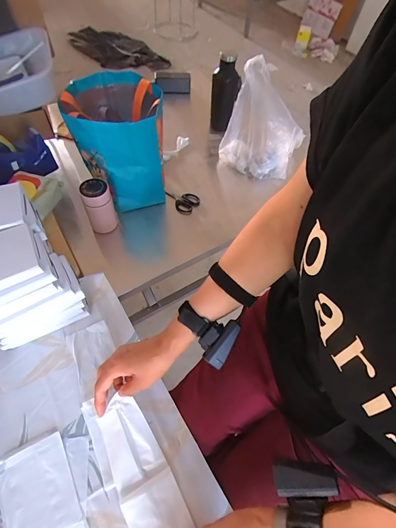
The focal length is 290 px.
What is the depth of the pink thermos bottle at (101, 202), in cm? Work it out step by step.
Opposite edges: (90, 179), (108, 233)
Actual size ~ 13.5 cm
Apparent size = sqrt((108 - 90)**2 + (233 - 179)**2) = 57 px
Distance = focal length * actual size / apparent size = 290 * 13.5 / 57 = 68.7 cm
